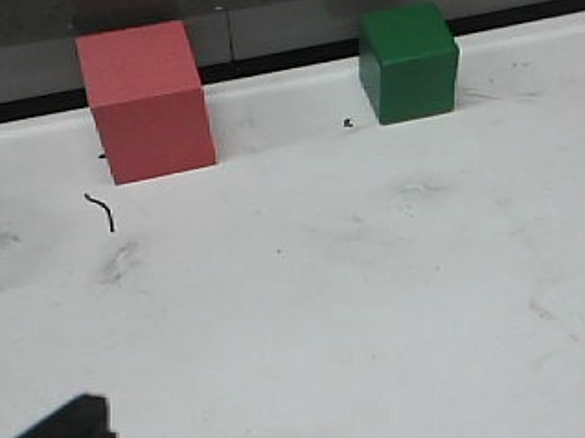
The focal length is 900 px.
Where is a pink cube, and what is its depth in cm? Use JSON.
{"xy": [142, 80], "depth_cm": 48.0}
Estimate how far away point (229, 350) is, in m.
0.446
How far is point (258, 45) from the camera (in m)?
0.566
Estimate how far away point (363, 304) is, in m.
0.466
